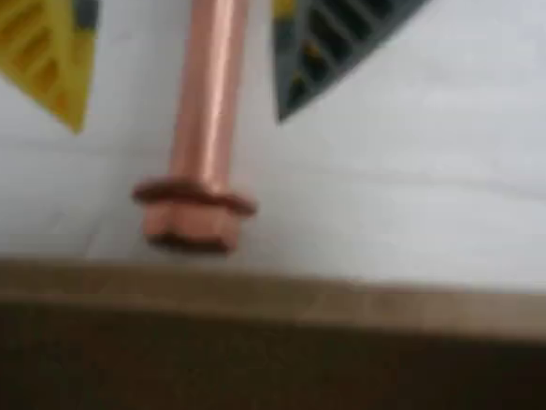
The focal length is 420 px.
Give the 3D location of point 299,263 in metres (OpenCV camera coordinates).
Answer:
(0.010, 0.021, 0.153)

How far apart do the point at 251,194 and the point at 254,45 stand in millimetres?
52

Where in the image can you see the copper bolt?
[195, 214]

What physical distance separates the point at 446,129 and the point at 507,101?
0.023 m

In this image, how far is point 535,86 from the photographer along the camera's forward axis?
0.152m

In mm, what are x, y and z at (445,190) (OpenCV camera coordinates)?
(61, -5, 154)

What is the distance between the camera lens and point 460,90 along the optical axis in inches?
5.96

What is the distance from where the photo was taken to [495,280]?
0.518 ft

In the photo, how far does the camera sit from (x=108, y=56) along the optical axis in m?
0.147

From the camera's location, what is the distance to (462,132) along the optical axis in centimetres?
15.3

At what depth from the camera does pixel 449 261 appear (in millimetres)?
156

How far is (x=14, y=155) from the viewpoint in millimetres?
145

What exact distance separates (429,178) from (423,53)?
4.3 centimetres

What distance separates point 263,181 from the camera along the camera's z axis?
150 millimetres
